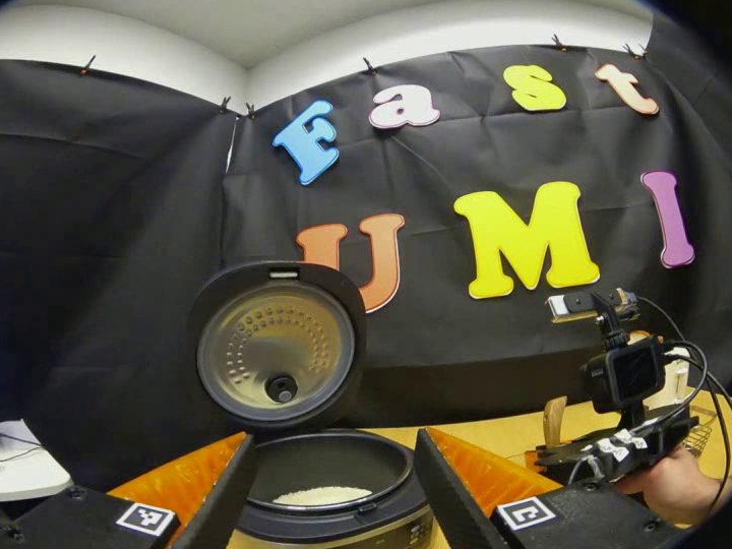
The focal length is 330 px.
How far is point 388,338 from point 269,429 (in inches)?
17.29

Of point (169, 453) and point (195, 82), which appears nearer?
point (169, 453)

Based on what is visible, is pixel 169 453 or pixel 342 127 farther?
pixel 342 127

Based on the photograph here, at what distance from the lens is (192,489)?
2.96 inches

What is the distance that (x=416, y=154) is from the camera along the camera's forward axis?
80.9 centimetres

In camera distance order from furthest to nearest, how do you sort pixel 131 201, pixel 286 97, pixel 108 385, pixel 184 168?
1. pixel 286 97
2. pixel 184 168
3. pixel 131 201
4. pixel 108 385

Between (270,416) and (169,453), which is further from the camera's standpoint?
(169,453)

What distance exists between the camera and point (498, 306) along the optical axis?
0.680 m

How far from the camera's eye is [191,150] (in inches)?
34.86

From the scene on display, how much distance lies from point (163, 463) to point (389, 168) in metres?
1.116

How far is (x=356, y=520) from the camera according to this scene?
168mm

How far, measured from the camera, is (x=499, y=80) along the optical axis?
72.9cm

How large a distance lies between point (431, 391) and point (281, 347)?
1.571 ft

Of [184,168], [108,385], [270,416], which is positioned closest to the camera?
[270,416]

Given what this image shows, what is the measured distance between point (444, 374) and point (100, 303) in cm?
88.8

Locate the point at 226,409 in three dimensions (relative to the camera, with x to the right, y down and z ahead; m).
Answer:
(-0.156, 0.171, 0.308)

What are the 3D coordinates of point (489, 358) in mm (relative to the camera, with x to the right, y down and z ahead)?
(281, 207, 664)

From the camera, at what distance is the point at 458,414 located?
2.231 ft

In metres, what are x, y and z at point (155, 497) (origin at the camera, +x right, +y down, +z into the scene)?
(-0.067, 0.081, 0.063)

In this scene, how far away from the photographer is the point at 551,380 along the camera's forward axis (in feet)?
2.063

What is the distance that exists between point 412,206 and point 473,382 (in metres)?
0.504

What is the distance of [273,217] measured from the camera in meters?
0.917

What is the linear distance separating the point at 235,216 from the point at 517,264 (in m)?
0.808
